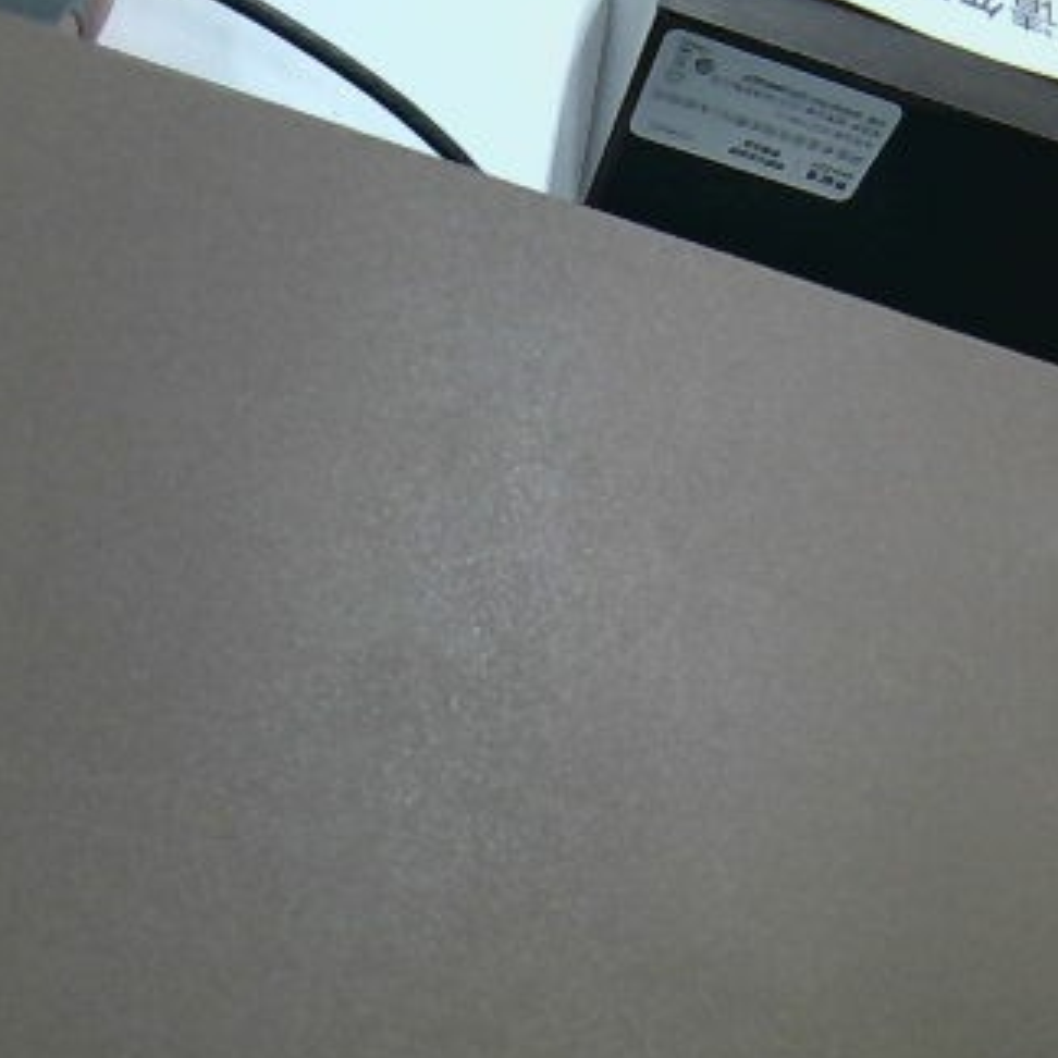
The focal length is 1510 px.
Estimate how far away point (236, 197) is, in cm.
20.3
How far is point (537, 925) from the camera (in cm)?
18.4
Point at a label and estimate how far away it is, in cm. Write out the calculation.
Pixel: (762, 119)
Endpoints: (648, 77), (873, 157)
Apparent size = sqrt((873 - 648)^2 + (157 - 77)^2) = 239 px
Actual size ≈ 5.0 cm
Distance from the camera = focal length * actual size / apparent size = 1510 * 5.0 / 239 = 31.6 cm
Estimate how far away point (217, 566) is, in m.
0.19
